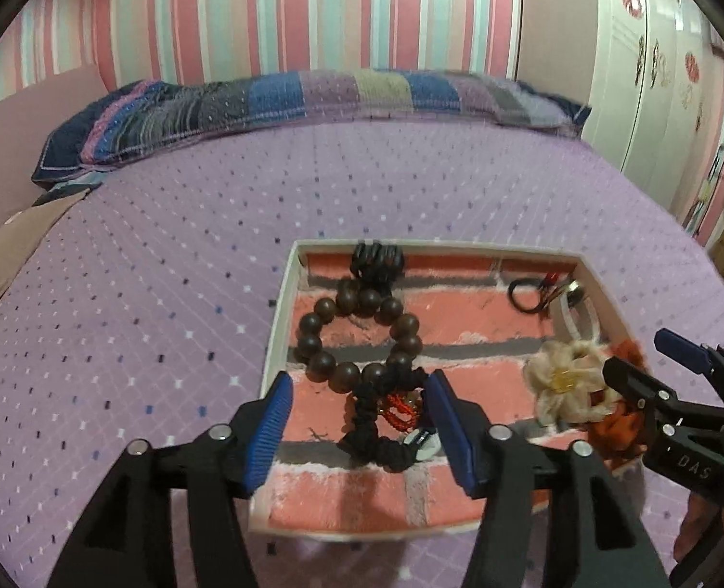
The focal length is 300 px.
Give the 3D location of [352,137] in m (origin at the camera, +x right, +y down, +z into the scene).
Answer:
(-0.021, -0.368, 0.630)

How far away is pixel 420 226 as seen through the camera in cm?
35.9

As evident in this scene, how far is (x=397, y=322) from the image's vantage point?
0.238m

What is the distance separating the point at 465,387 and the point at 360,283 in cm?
12.7

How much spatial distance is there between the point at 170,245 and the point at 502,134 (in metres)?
0.929

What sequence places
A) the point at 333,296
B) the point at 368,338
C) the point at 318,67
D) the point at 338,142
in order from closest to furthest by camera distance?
1. the point at 368,338
2. the point at 333,296
3. the point at 338,142
4. the point at 318,67

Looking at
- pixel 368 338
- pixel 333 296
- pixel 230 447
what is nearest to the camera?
pixel 230 447

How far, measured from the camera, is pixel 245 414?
8.3 centimetres

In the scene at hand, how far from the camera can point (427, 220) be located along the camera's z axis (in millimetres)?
371

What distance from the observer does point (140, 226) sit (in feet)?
1.261

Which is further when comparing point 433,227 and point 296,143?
point 296,143

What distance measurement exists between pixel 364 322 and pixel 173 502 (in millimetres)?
215

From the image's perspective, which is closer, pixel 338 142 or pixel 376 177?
pixel 376 177

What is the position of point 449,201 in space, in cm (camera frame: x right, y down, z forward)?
(12.9, -13.6, 41.0)

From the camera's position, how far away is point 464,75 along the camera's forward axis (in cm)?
92.1

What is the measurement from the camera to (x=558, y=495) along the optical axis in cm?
5.2

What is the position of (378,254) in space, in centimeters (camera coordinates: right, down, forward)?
(1.4, -3.4, 25.2)

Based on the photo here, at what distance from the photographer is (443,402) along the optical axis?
9.4cm

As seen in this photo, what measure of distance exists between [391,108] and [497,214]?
0.590 metres

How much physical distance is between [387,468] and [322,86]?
93.0cm

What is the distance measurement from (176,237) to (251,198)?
12.9cm

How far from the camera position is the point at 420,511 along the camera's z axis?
0.148m

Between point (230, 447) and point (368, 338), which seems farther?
point (368, 338)
